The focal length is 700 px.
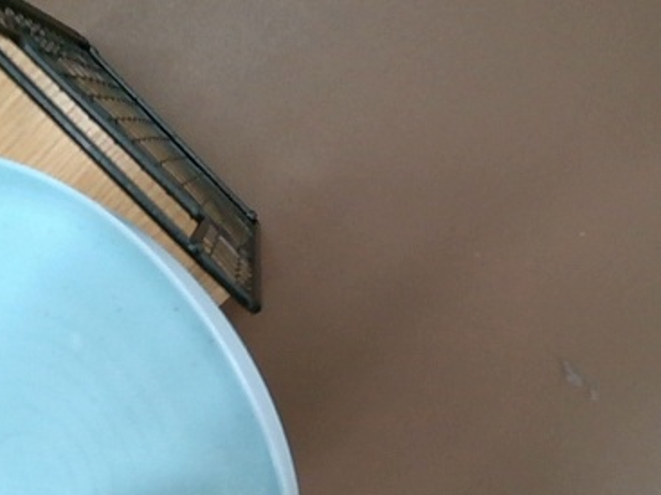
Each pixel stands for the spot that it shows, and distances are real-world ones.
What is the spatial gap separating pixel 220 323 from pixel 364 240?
0.32m

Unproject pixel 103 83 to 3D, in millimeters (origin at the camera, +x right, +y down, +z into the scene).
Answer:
(-123, -88, 390)

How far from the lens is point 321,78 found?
18.09 inches

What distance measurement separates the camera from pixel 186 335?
0.17 m

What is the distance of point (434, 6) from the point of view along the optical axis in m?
0.46

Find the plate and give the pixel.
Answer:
[0,427]

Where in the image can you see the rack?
[90, 83]

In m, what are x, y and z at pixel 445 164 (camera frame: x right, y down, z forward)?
(0.078, -0.055, 0.476)

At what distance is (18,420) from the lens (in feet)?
0.65

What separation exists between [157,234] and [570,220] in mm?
307

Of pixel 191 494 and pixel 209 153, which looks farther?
pixel 209 153

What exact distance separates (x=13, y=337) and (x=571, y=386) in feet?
1.39

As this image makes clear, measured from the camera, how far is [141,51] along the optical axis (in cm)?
44.6

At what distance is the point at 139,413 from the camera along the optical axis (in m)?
0.18

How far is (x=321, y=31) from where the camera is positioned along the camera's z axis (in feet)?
1.49

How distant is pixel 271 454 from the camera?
15.6cm

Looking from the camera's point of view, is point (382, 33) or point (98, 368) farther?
point (382, 33)

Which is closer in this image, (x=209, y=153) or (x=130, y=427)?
(x=130, y=427)

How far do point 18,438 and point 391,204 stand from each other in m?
0.32
